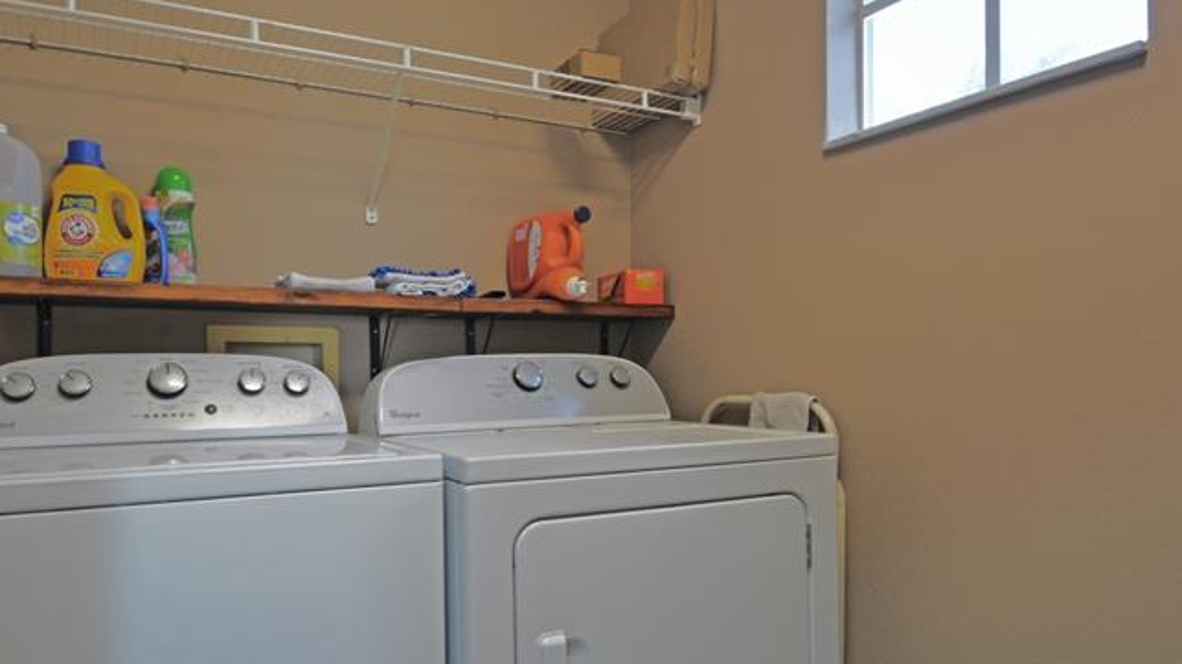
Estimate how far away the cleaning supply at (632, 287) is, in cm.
216.5
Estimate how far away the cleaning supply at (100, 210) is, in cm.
156.5
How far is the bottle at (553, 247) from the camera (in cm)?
205.5
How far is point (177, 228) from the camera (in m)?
1.603
